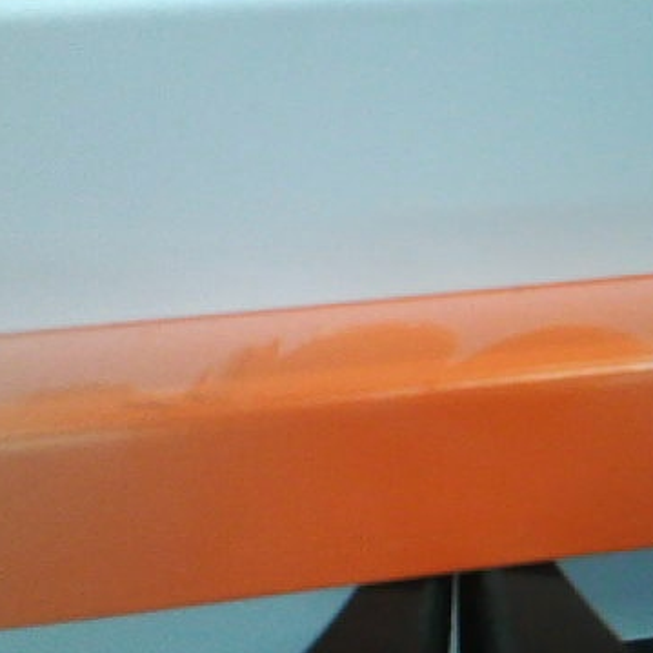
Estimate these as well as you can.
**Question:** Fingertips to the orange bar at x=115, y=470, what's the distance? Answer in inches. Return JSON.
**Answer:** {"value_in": 2.0}

